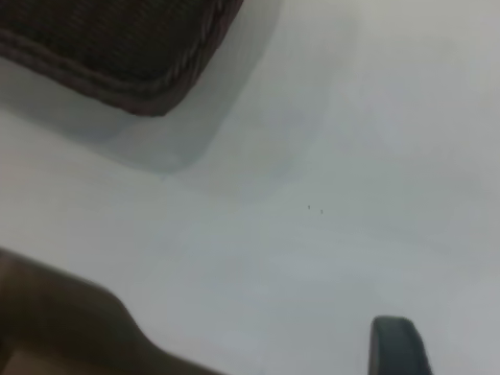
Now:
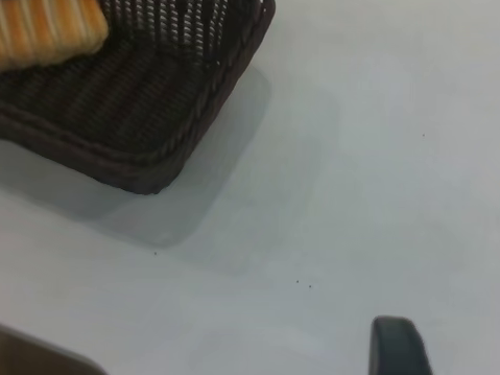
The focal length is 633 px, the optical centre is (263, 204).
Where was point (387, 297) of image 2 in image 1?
[399, 223]
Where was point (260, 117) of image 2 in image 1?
[271, 29]
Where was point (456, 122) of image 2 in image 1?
[482, 33]
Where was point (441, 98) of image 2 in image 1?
[466, 5]
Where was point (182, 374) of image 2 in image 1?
[193, 300]
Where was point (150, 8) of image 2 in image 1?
out of view
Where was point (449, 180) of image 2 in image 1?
[470, 98]
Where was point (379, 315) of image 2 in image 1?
[390, 242]
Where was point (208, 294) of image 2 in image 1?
[217, 220]
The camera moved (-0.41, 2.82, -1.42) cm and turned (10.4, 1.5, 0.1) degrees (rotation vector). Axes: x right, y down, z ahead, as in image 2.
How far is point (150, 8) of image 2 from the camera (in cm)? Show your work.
Same point in image 1: out of view, so can't triangulate
Depth ~ 51.7 cm
